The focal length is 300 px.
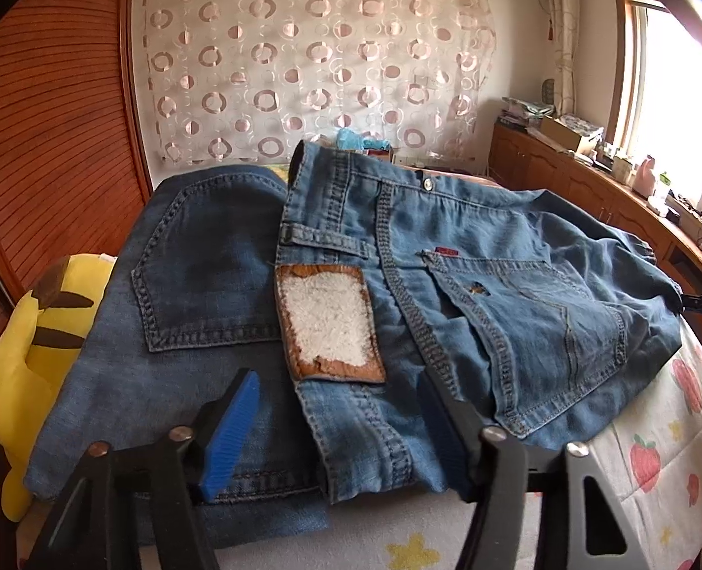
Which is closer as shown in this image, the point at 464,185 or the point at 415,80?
the point at 464,185

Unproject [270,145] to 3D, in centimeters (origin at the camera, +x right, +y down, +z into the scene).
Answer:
(-48.5, -87.3, 171.4)

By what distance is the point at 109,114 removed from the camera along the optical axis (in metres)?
0.585

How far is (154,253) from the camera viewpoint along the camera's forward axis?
0.587 ft

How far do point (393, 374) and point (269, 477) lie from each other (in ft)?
0.246

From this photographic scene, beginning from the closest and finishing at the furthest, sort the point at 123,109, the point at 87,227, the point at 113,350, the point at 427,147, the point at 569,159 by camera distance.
the point at 113,350 < the point at 87,227 < the point at 123,109 < the point at 569,159 < the point at 427,147

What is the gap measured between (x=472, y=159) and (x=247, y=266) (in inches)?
86.10

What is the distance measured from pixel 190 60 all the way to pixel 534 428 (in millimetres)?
2066

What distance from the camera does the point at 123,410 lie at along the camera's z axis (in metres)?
0.100

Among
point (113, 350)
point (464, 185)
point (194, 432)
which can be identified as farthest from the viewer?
point (464, 185)

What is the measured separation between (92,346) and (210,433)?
132 mm

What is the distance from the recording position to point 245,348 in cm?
13.7

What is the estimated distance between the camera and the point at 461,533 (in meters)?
0.107

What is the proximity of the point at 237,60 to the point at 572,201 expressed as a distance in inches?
79.28

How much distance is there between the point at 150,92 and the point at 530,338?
6.948 feet

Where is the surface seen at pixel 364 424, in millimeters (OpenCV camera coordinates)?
(6, 57, 116)

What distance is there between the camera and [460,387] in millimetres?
143

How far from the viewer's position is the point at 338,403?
0.391ft

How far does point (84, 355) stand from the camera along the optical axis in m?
0.126

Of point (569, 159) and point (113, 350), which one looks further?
point (569, 159)

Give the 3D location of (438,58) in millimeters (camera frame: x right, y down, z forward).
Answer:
(557, -1416, 1468)

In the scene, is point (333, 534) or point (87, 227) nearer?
point (333, 534)

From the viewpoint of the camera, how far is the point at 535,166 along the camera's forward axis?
1531 millimetres
